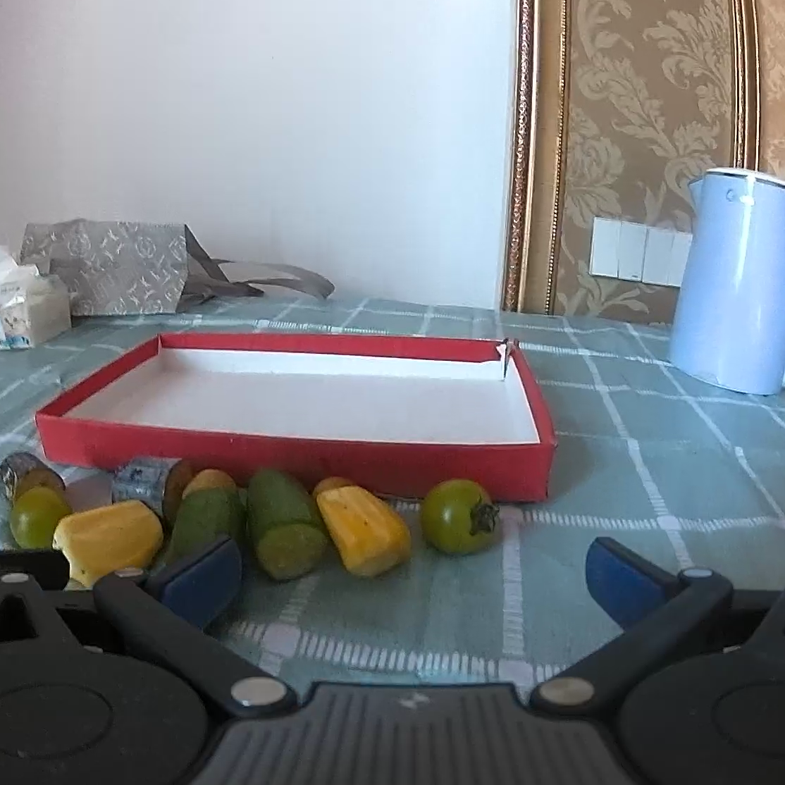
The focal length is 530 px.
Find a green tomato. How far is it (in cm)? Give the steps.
Location: (457, 511)
Opposite edges: (420, 518), (497, 515)
Size in pixels = √((497 − 420)² + (518 − 515)²) = 77 px
Real size ≈ 3.5 cm
Depth = focal length × real size / size in pixels = 530 × 3.5 / 77 = 24.1 cm
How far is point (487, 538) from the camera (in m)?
0.24
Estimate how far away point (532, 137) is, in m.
0.68
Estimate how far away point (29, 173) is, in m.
0.85
